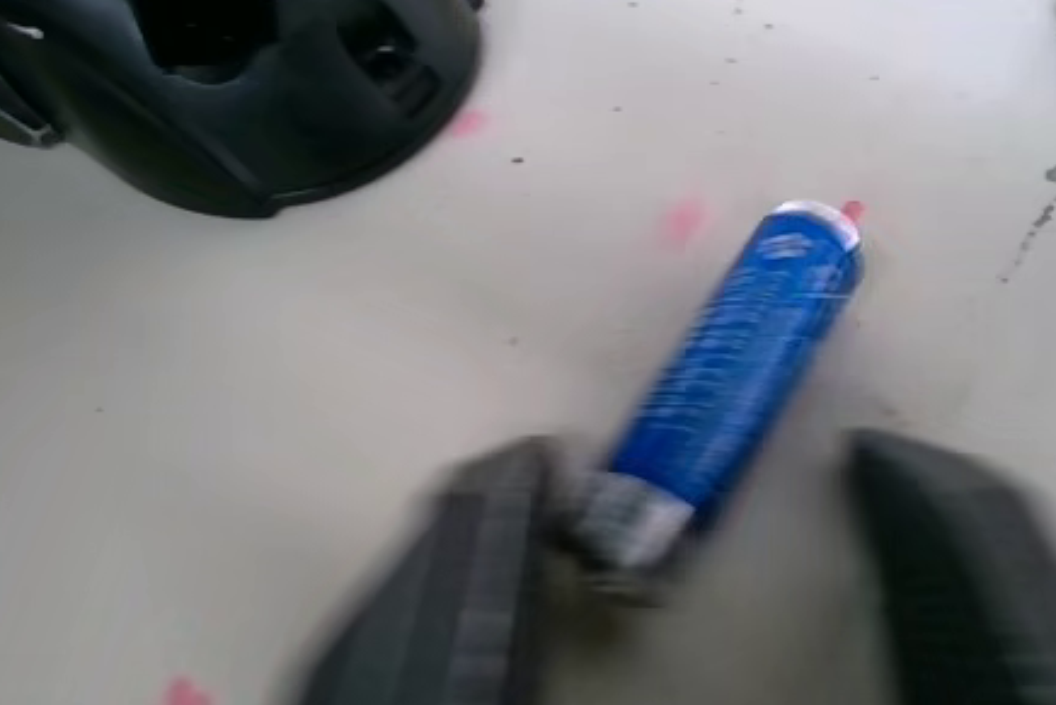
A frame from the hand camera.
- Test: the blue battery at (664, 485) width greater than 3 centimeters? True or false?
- false
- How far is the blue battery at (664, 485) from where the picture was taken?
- 10 centimeters
